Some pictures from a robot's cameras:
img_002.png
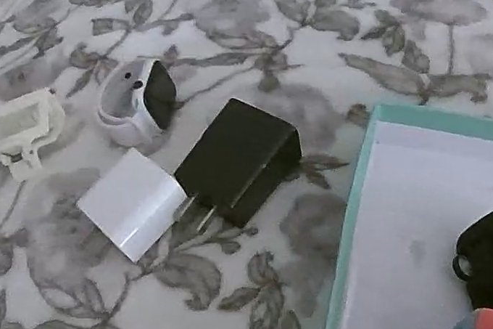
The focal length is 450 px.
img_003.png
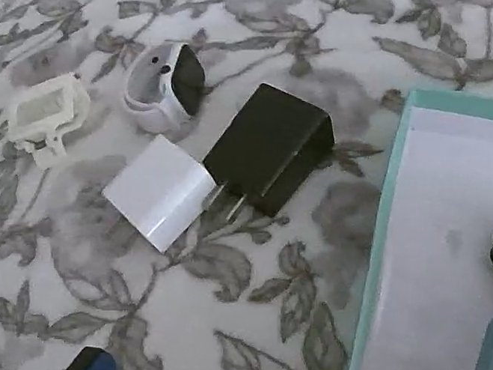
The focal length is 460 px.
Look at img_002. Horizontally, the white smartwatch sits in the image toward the left.
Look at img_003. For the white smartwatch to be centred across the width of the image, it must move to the right.
